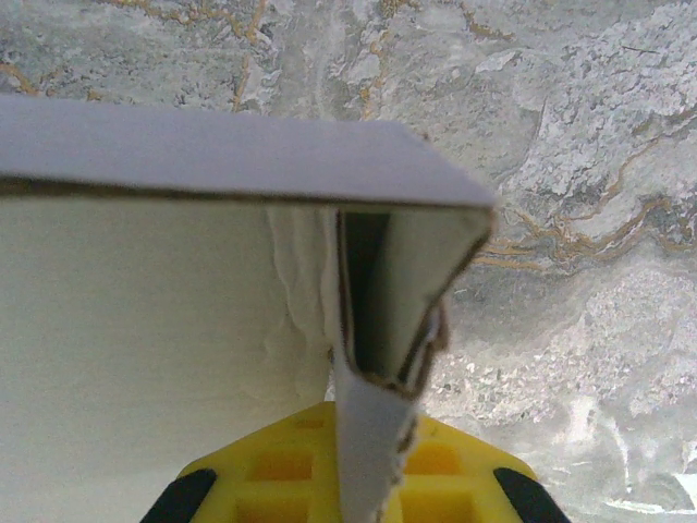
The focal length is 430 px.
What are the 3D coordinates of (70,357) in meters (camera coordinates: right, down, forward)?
(-0.078, 0.027, 0.118)

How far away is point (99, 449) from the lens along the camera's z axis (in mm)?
124

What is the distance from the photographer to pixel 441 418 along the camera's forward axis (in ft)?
0.463

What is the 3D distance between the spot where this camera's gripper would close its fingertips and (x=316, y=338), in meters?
0.040

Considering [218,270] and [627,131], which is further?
[627,131]

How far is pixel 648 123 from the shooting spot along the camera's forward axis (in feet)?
0.478

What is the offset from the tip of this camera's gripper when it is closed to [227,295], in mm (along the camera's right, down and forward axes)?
(-36, -26, 29)

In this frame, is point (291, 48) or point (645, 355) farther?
point (645, 355)

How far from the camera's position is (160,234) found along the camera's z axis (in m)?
0.116

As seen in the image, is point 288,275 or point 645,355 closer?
point 288,275

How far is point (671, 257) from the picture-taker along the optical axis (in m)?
0.152

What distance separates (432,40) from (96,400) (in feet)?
0.481

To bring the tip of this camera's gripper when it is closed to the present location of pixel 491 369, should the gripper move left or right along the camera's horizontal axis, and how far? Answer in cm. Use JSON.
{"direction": "right", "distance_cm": 4.7}

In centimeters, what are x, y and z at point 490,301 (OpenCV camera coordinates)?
(4.7, 1.3, 14.1)

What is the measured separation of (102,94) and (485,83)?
11.3 cm

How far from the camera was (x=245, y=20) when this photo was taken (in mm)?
121

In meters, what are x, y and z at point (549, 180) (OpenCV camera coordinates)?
(0.066, -0.027, 0.141)

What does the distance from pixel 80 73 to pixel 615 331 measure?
0.188m

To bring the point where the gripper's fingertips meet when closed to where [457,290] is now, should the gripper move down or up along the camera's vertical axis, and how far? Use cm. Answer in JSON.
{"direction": "up", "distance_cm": 2.6}

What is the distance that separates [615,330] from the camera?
15.0cm

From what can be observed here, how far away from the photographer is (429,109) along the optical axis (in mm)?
132

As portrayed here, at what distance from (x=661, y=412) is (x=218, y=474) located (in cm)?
16.6

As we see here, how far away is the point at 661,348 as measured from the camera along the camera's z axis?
15.4cm

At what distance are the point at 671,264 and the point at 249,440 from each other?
6.20 inches

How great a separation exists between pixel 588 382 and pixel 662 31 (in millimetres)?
124
